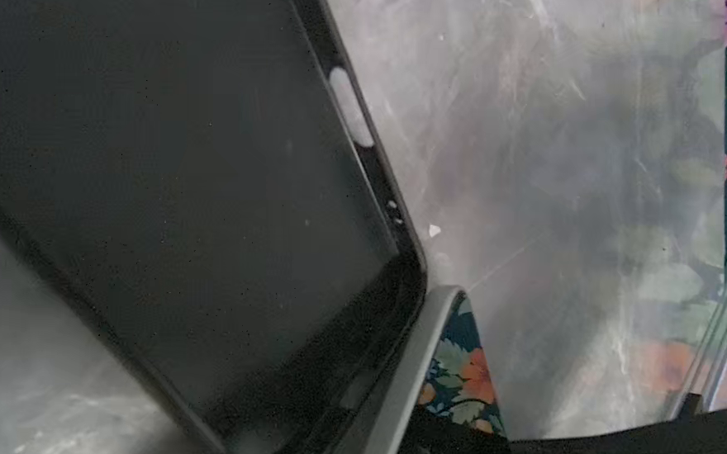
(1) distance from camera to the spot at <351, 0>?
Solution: 14.4 centimeters
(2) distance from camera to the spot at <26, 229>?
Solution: 8.8 centimeters
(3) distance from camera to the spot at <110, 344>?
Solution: 9.6 centimeters
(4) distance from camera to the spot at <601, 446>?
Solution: 17.1 centimeters
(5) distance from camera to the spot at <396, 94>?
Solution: 15.8 centimeters
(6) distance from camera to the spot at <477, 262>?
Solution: 19.1 centimeters
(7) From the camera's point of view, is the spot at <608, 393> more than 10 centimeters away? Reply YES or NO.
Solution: YES
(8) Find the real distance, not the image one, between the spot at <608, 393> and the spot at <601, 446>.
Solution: 14.2 centimeters
